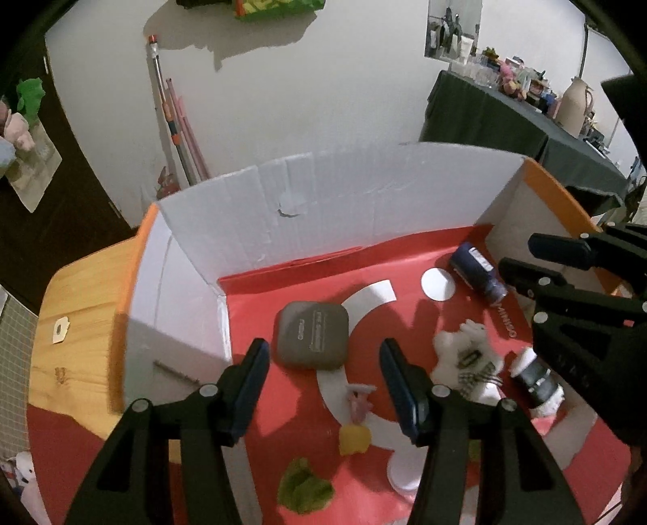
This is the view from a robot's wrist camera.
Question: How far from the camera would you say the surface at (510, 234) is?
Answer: Estimated at 18.6 centimeters.

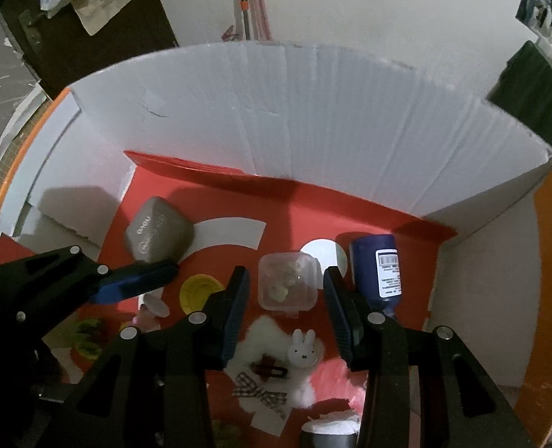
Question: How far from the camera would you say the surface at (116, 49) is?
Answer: Estimated at 76.0 centimeters.

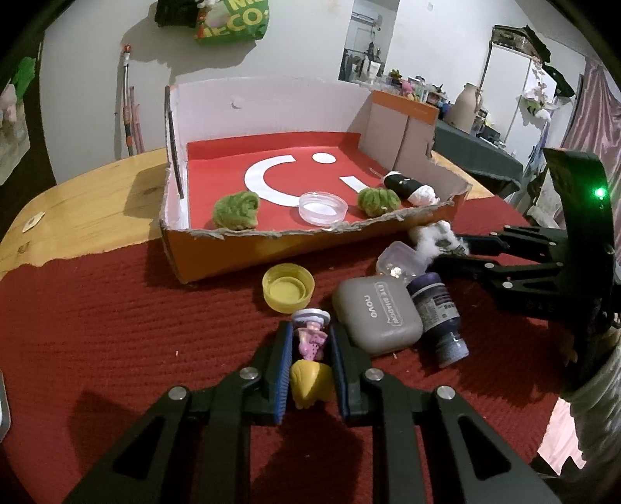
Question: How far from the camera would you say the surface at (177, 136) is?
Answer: Estimated at 20.4 centimeters.

